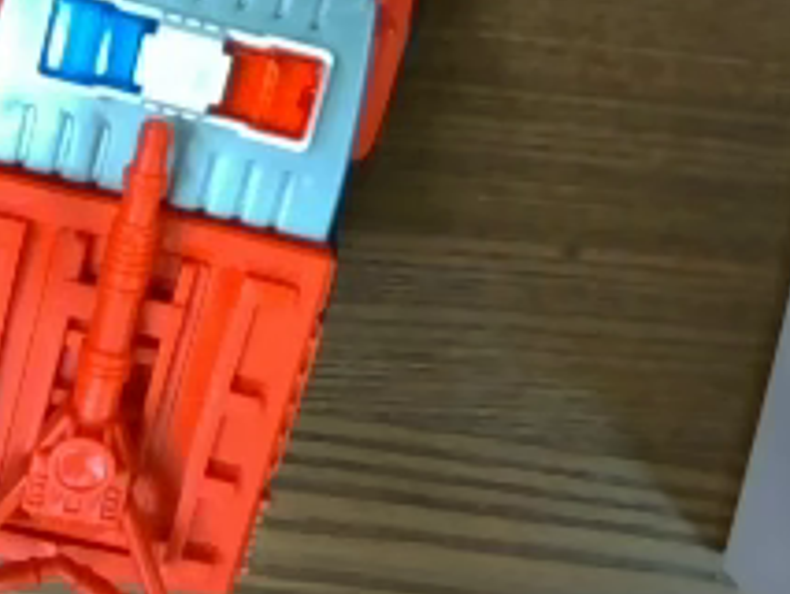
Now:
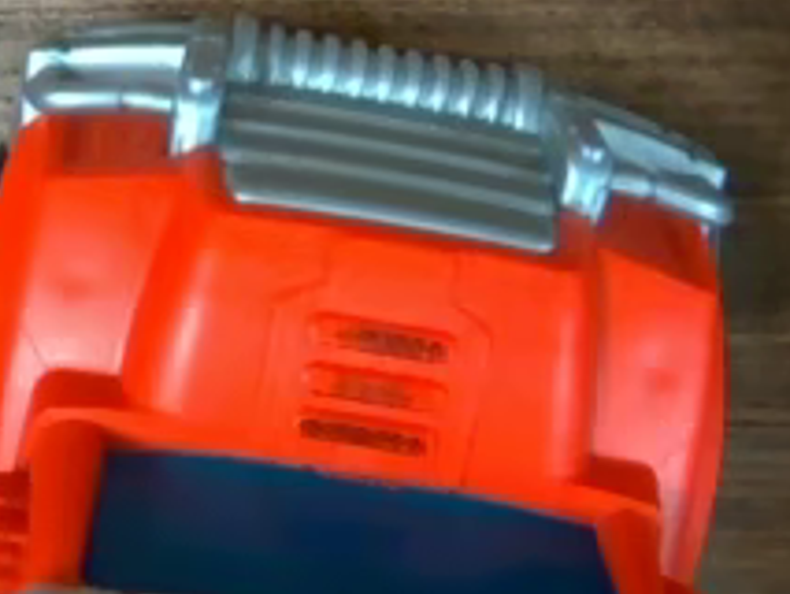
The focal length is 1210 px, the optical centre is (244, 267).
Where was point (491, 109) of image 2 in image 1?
out of view
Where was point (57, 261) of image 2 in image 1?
out of view
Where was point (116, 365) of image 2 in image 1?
out of view
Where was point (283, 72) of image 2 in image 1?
out of view
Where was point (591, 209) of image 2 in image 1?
out of view
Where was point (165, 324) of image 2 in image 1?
out of view
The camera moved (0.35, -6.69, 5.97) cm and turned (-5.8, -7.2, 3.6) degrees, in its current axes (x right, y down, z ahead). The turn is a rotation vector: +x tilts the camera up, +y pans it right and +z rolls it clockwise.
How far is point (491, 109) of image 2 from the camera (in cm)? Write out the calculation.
In image 1: out of view, so can't triangulate
Depth ~ 9.2 cm
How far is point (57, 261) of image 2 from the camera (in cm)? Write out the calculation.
In image 1: out of view, so can't triangulate
Depth ~ 8.0 cm
